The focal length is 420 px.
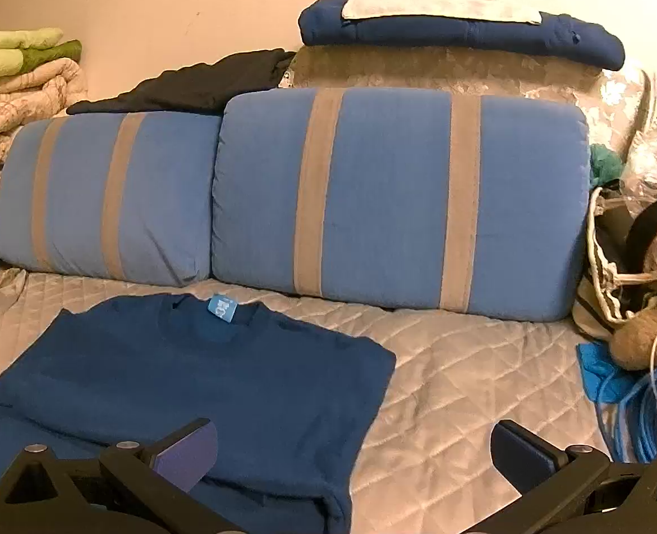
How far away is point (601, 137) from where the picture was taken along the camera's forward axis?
577 mm

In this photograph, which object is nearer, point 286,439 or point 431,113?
point 286,439

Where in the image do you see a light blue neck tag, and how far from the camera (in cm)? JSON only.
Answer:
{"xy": [219, 310], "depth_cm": 57.3}

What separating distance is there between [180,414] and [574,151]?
1.927 ft

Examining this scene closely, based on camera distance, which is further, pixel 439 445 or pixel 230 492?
pixel 439 445

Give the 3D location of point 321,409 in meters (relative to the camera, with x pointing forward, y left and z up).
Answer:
(0.383, 0.008, -0.134)

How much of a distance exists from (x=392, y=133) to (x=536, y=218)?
8.97 inches

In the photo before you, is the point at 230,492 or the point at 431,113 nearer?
the point at 230,492

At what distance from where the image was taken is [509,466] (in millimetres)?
102

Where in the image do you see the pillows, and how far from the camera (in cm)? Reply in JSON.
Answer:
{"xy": [394, 198], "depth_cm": 56.5}

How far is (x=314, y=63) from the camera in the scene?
2.248 feet

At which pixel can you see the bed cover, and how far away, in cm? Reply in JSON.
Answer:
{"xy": [473, 378], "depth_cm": 43.5}

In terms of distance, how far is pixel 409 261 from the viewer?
1.870 ft

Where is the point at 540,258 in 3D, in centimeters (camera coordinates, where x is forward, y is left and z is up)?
(51.8, -28.5, 1.8)

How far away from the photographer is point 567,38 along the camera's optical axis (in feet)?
1.627

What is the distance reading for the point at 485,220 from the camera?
533 mm

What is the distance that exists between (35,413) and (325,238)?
444 mm

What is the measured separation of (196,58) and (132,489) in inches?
42.14

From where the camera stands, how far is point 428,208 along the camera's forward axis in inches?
21.76

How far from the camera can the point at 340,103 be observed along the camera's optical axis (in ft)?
1.946
